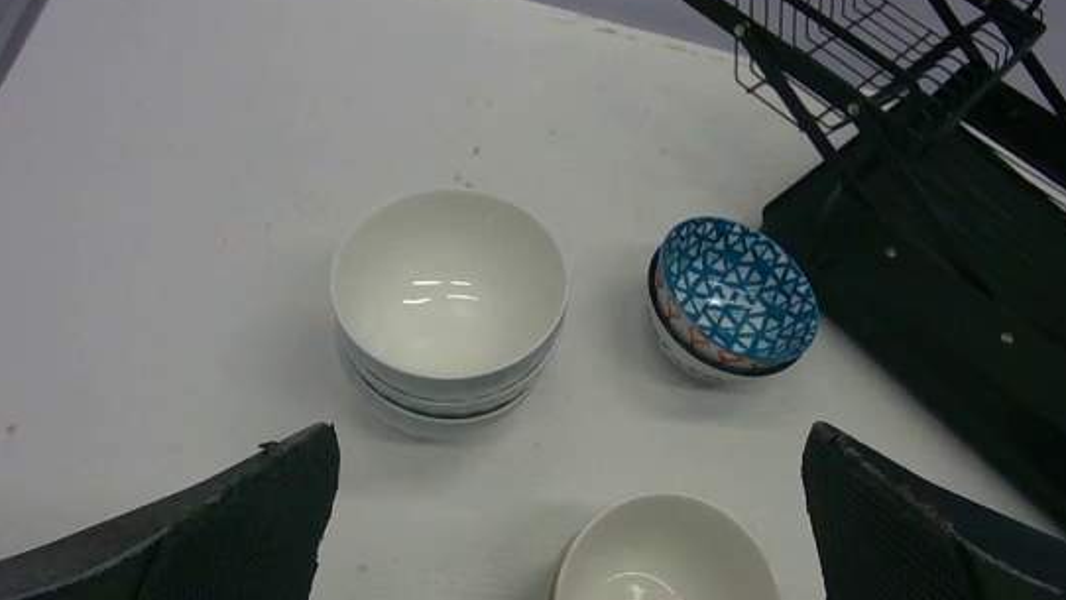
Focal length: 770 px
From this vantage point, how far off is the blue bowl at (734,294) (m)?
Its depth is about 0.551 metres.

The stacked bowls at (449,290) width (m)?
Just about 0.113 metres.

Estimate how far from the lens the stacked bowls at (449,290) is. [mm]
I'd say 418 millimetres.

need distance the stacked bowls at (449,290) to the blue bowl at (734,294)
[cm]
~22.2 centimetres

